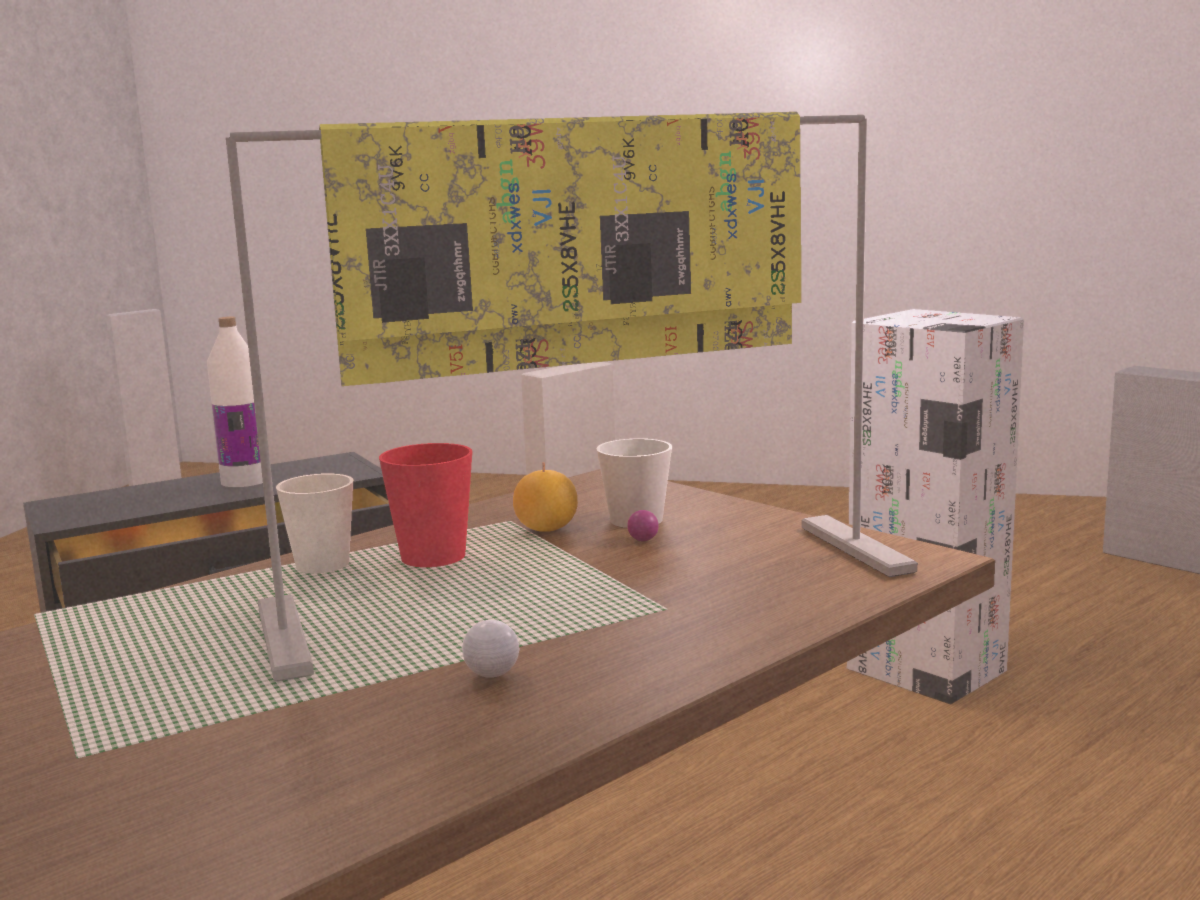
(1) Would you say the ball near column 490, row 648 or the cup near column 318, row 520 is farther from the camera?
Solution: cup
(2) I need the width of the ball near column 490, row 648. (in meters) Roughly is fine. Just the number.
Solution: 0.04
